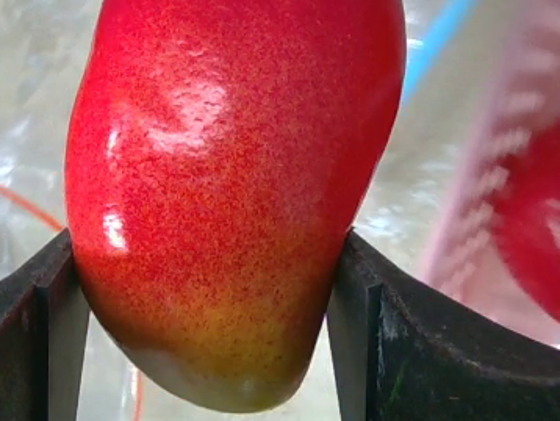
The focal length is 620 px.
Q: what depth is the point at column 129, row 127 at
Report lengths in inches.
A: 4.1 inches
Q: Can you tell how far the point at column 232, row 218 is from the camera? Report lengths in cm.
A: 10.6 centimeters
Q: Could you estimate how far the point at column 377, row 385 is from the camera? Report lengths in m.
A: 0.101 meters
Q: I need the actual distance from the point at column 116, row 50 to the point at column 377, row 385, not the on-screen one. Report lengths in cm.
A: 7.1 centimeters
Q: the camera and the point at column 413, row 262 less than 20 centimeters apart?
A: No
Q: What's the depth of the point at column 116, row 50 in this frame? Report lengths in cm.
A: 10.5 centimeters
